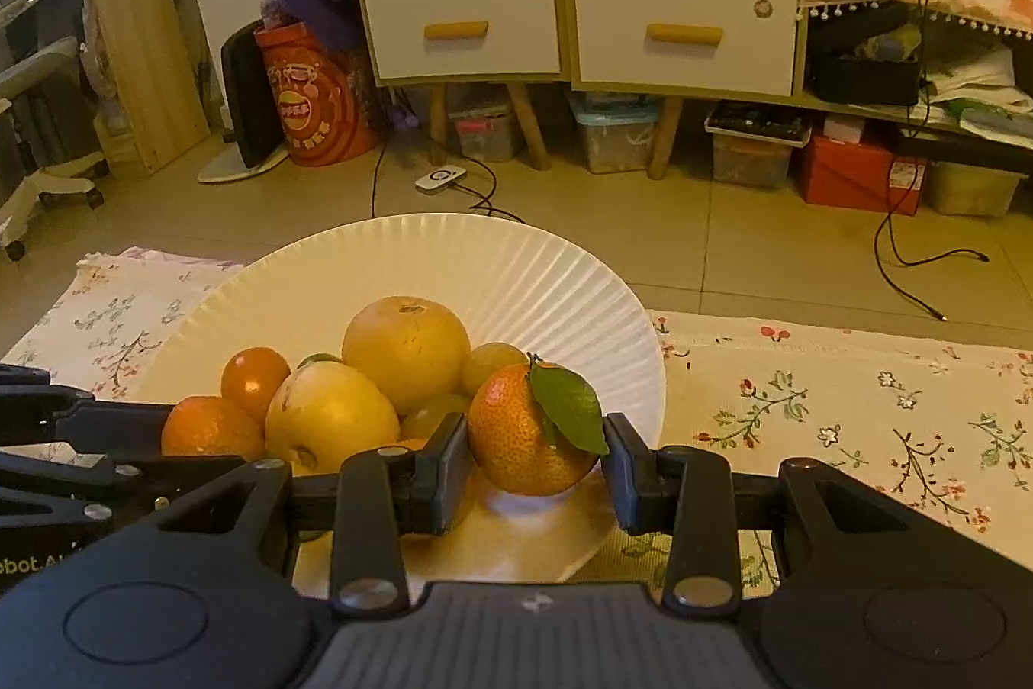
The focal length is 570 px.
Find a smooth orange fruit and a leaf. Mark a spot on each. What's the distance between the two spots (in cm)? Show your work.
Smooth orange fruit: pixel (511, 450), depth ≈ 12.9 cm
Leaf: pixel (567, 398), depth ≈ 12.7 cm
Offset in the image plane ≈ 1.8 cm
Depth offset = 12.9 − 12.7 = 0.2 cm
Total distance = √(offset in the image plane² + depth offset²) = √(1.8² + 0.2²) = 1.8 cm
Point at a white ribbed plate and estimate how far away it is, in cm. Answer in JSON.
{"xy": [520, 284], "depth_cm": 24.9}
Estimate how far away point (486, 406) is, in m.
0.135
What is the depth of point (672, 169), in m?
1.058
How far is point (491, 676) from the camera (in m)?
0.044
